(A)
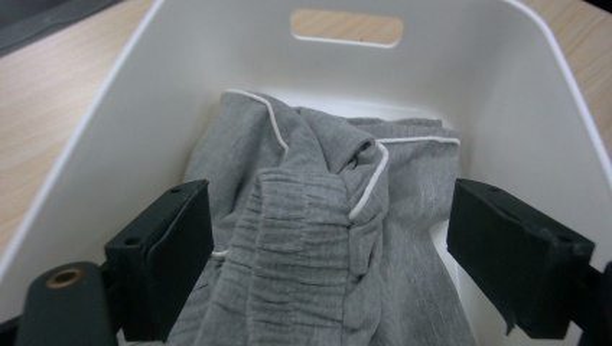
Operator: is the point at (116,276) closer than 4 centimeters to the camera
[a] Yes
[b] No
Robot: [b] No
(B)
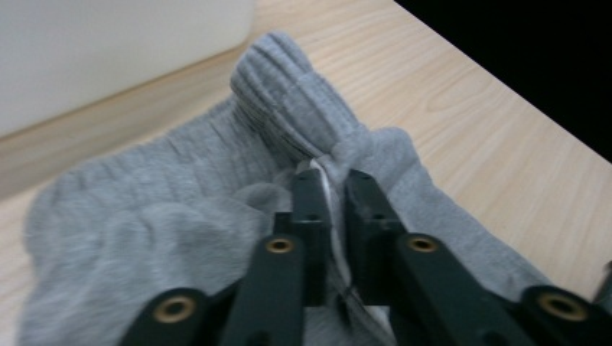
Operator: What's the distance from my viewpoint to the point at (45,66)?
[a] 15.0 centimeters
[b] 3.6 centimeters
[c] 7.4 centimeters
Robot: [a] 15.0 centimeters
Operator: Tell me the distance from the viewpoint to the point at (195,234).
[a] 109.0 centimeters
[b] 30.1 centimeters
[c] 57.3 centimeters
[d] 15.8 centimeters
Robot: [d] 15.8 centimeters
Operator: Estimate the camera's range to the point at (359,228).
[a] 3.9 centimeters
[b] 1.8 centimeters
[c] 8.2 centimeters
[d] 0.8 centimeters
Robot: [c] 8.2 centimeters
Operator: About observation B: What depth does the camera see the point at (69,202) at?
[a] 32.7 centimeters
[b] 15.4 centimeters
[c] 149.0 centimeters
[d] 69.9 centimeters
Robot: [b] 15.4 centimeters
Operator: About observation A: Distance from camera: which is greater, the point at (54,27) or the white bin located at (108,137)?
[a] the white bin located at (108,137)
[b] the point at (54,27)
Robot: [b] the point at (54,27)
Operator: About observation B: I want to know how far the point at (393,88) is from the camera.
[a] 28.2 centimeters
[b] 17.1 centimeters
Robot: [a] 28.2 centimeters
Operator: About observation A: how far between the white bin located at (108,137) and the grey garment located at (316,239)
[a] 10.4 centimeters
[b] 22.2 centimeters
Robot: [a] 10.4 centimeters
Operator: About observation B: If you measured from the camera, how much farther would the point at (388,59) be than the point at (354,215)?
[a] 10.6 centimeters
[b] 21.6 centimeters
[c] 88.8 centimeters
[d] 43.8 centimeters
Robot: [b] 21.6 centimeters
